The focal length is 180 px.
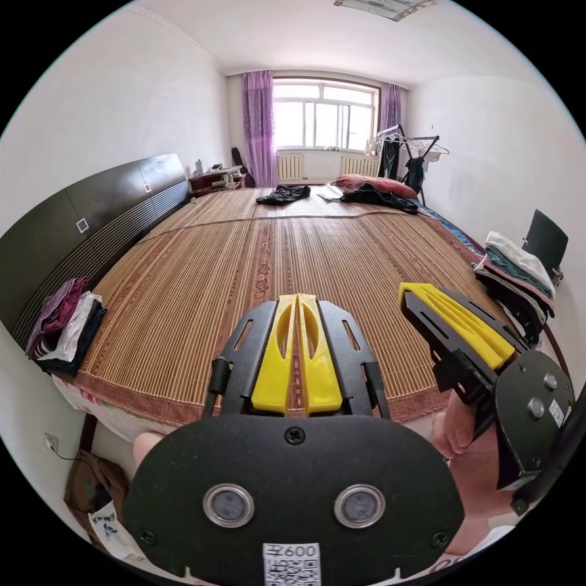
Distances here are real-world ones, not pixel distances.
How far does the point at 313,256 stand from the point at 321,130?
7.059 m

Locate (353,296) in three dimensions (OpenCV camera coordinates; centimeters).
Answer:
(30.6, 1.5, 90.8)

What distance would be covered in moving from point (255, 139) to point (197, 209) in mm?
5142

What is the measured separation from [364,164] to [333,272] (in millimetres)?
7187

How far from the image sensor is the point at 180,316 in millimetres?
839

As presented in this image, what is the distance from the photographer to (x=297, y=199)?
2.167 meters

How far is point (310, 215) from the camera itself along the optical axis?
172.2 cm

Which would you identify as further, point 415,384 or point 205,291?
point 205,291

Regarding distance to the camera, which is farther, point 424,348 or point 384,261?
point 384,261

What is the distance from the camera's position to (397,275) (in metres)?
1.016

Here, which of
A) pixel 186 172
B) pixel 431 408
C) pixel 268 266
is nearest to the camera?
pixel 431 408

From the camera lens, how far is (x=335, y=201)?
2.076m

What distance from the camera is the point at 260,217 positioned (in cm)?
172.2

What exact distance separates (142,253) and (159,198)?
1368mm

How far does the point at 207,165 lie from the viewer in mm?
3790

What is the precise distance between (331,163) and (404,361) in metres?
7.426

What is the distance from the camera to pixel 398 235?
1.348m

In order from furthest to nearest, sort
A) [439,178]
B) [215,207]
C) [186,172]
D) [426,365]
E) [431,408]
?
[439,178] → [186,172] → [215,207] → [426,365] → [431,408]

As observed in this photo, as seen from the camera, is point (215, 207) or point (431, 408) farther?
point (215, 207)

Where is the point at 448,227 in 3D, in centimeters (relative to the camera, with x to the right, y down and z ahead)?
(174.5, -74.1, 156.2)

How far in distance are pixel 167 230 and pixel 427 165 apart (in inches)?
234.02

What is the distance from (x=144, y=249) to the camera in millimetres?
1462

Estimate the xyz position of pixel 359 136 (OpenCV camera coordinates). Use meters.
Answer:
(2.485, -5.900, 5.222)
